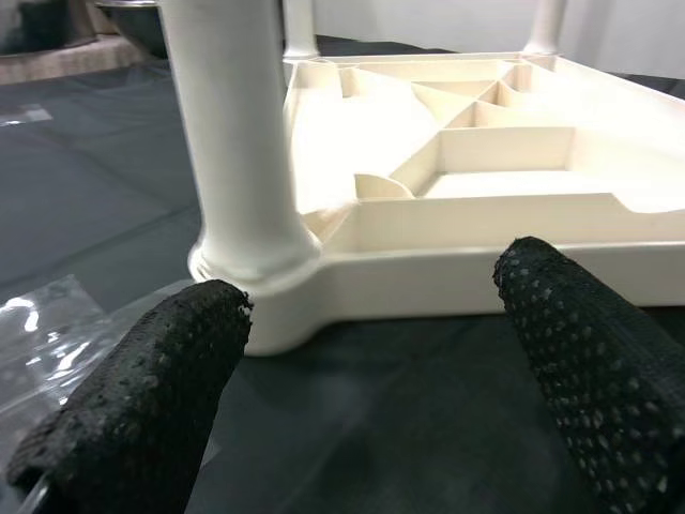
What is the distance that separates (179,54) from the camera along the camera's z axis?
120 mm

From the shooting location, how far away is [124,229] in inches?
10.59

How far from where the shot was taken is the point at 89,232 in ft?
0.876

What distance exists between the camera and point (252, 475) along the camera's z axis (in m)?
0.136

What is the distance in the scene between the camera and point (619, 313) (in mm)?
68

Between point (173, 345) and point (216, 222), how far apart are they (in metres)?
0.087

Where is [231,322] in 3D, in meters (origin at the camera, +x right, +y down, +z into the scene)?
(-0.025, 0.014, 0.091)

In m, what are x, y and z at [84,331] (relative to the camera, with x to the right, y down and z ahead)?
(-0.119, 0.033, 0.193)

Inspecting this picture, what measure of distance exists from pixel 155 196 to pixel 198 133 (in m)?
0.198

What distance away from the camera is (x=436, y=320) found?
0.632ft

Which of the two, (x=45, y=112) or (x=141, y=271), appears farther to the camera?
(x=45, y=112)

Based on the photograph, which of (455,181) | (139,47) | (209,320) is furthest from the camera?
(139,47)

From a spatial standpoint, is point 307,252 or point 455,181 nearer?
point 307,252

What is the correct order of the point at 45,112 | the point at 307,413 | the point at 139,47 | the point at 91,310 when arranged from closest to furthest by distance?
the point at 307,413 → the point at 91,310 → the point at 45,112 → the point at 139,47

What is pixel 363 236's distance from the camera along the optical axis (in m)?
0.185

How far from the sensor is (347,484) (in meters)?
0.133

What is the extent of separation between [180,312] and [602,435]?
71 mm

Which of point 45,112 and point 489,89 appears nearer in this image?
point 489,89

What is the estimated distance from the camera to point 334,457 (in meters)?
0.141

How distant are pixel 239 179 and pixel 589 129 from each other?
0.242 metres

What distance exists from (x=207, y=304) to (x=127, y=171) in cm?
31.2

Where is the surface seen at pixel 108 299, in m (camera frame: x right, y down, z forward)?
(-0.118, 0.021, 0.212)

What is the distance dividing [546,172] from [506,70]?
0.137 meters
